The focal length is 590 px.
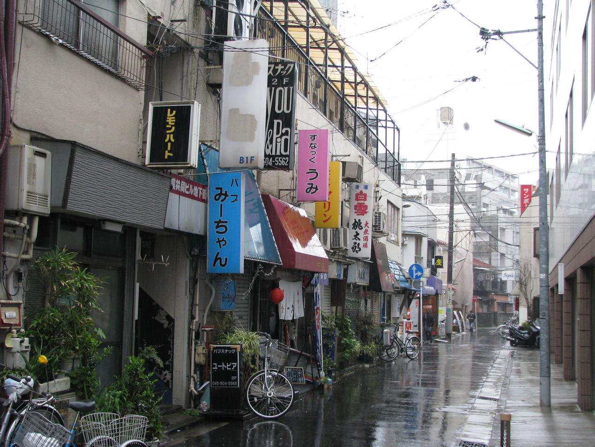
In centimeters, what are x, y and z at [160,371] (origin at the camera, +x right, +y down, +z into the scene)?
(-263, 283, 1135)

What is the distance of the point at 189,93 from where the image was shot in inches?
452

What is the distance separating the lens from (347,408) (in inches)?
499

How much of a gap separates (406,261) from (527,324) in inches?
331

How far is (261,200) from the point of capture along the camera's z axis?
1276 cm

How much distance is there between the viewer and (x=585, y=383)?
13.1 meters

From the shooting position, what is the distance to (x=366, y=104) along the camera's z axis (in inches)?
993

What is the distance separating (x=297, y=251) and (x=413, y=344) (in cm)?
1336

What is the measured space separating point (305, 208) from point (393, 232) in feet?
47.3

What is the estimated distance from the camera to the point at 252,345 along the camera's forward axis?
1148 centimetres

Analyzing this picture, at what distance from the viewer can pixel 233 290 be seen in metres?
12.1

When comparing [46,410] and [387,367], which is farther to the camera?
[387,367]

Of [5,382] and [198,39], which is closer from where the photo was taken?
[5,382]

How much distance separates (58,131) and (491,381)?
49.9 feet

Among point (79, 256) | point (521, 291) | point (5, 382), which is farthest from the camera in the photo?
point (521, 291)

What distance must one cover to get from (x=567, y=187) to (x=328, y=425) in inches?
359

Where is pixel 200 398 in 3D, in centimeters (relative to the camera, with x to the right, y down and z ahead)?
(-186, 334, 1130)

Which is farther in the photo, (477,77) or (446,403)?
(477,77)

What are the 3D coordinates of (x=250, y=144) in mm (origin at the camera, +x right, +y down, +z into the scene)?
(-869, -1475, 11031)

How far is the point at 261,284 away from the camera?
47.5ft

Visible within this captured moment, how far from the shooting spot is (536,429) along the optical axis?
36.4 feet

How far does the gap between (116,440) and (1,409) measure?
1.26m

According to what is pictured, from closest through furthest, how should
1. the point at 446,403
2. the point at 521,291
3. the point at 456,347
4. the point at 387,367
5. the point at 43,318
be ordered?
the point at 43,318 → the point at 446,403 → the point at 387,367 → the point at 456,347 → the point at 521,291
